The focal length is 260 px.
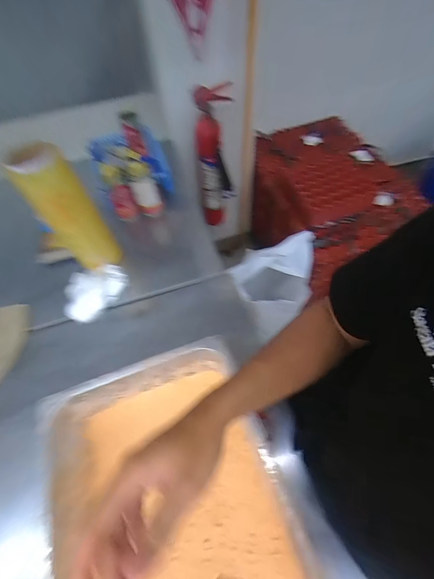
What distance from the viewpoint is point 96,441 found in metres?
0.49

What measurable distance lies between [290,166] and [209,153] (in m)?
0.39

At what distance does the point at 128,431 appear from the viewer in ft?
1.70

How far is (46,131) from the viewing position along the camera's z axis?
50.80 inches

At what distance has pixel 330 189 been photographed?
1.05 metres

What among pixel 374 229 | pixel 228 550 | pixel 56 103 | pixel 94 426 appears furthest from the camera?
pixel 56 103

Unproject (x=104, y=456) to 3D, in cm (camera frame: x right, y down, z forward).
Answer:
(-21.2, 31.4, 48.8)

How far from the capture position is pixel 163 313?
69.3 cm

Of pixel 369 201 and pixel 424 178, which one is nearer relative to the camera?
pixel 369 201

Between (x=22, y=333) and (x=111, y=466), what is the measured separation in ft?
1.32

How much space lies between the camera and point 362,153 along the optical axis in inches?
51.38

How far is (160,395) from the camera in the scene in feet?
1.77

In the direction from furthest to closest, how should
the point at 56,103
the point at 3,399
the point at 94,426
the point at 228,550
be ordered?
the point at 56,103
the point at 3,399
the point at 94,426
the point at 228,550

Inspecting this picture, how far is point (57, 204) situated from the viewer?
1.812 feet

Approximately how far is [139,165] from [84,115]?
29.74 inches

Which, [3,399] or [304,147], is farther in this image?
[304,147]

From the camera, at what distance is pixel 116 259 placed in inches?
29.36

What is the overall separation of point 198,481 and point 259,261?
824 mm

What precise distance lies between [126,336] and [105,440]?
25.2 centimetres

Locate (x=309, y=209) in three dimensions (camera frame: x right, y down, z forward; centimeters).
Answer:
(37.2, -32.2, 104.9)

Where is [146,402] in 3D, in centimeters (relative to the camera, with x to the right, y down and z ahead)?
(-14.5, 23.4, 53.5)

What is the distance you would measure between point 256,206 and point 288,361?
4.094 ft

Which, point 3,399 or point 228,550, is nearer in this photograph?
point 228,550
